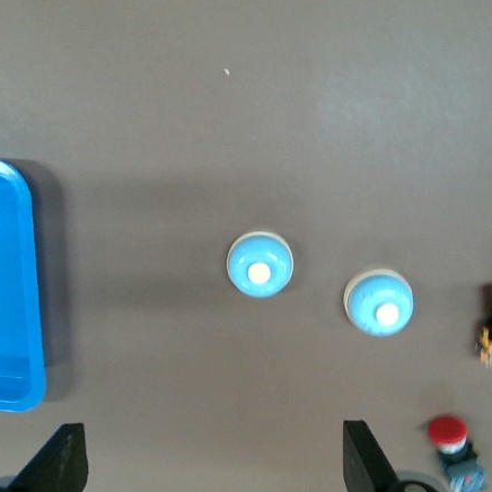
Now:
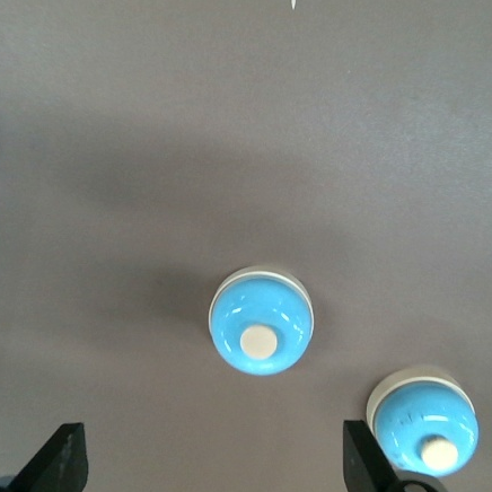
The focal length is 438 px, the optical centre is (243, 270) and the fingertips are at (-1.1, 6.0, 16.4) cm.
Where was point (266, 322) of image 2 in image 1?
[261, 261]
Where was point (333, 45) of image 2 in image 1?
[257, 89]
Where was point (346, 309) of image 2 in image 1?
[312, 243]
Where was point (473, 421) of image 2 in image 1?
[408, 291]
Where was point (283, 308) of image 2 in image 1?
[269, 251]
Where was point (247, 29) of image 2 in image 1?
[205, 94]
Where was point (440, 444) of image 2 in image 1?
[386, 305]
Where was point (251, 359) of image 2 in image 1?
[257, 286]
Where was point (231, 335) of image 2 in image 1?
[242, 276]
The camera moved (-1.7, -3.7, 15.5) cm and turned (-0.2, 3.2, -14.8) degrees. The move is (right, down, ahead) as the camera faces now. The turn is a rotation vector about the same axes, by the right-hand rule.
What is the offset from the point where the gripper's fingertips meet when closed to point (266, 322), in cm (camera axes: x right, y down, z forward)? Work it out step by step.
In image 1: (261, 261)
Lens distortion: small
Without the rotation = (261, 261) rotated by (0.2, -3.2, 14.8) degrees = (239, 261)
Disparity in y = 261 - 322 = -61 px
Pixels from centre = 261 - 270 = -9 px
Depth = (focal length · move down - pixels from centre · move ahead) / disparity = (438 · (-3.7) - (-9) · 15.5) / (-61) = (-1620.6 - (-139.5)) / (-61) = -1481.1 / (-61) = 24.3 cm
Right of the camera = (x - centre x) · depth / focal length = (266 - 243) · 24.3 / 438 = 1.3 cm
Down from the camera = (y - centre y) · depth / focal length = (322 - 270) · 24.3 / 438 = 2.9 cm
From the fingertips = (right, down, depth) - fingertips = (1.3, 2.9, 24.3) - (-1.1, 6.0, 16.4) = (2.4, -3.1, 7.9) cm
Would closing now pinch that exact spot? no
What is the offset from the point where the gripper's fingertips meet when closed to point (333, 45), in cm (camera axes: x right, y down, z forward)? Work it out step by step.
In image 1: (257, 89)
Lens distortion: small
Without the rotation = (257, 89) rotated by (0.2, -3.2, 14.8) degrees = (279, 94)
Disparity in x = 279 - 333 = -54 px
Pixels from centre = 279 - 243 = 36 px
Depth = (focal length · move right - pixels from centre · move ahead) / disparity = (438 · (-1.7) - 36 · 15.5) / (-54) = (-744.6 - 558) / (-54) = -1302.6 / (-54) = 24.1 cm
Right of the camera = (x - centre x) · depth / focal length = (333 - 243) · 24.1 / 438 = 5.0 cm
Down from the camera = (y - centre y) · depth / focal length = (45 - 270) · 24.1 / 438 = -12.4 cm
From the fingertips = (right, down, depth) - fingertips = (5.0, -12.4, 24.1) - (-1.1, 6.0, 16.4) = (6.1, -18.4, 7.7) cm
Would closing now pinch that exact spot? no
